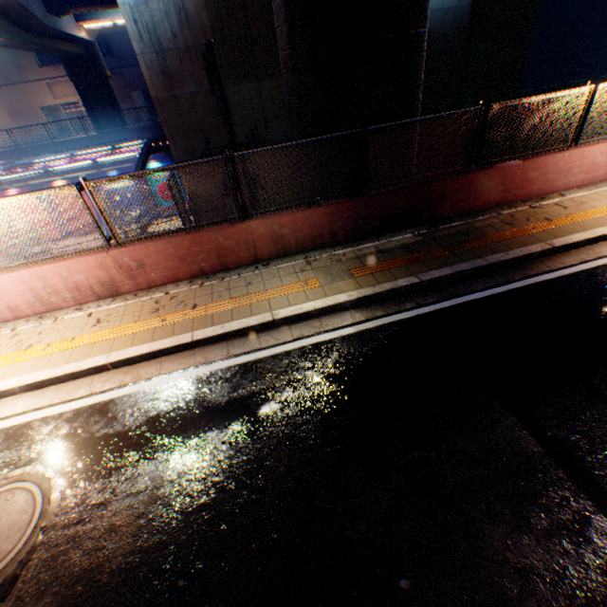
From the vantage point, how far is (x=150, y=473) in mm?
3602

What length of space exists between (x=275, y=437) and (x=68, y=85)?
50960 mm

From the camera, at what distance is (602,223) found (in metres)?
6.29

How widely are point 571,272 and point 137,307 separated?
26.9 feet

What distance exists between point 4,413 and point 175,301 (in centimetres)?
300

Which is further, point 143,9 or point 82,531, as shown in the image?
point 143,9

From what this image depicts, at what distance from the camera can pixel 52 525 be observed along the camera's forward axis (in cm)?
329

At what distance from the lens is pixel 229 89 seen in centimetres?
1379

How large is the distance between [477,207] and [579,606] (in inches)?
278

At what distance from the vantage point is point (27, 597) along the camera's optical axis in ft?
9.31

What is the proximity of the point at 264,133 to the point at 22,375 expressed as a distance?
14.3m

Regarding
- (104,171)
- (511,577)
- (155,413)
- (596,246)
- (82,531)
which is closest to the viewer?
(511,577)

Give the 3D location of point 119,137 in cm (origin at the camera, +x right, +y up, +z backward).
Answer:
(-1425, 1285, -2344)

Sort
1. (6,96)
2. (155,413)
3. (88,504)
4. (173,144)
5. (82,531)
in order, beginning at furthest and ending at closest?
(6,96)
(173,144)
(155,413)
(88,504)
(82,531)

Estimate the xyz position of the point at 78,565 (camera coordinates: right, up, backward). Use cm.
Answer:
(-221, -257, -298)

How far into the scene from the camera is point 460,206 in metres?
7.13

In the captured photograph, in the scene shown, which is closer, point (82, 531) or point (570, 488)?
point (570, 488)

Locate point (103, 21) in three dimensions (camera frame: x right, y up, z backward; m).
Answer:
(-15.16, 21.43, -23.05)

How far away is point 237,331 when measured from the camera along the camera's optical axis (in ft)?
17.0

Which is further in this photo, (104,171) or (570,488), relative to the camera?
(104,171)

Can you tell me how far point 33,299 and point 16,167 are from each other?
16.2 meters

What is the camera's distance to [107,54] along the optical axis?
35906 mm

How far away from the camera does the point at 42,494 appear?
3.57 m
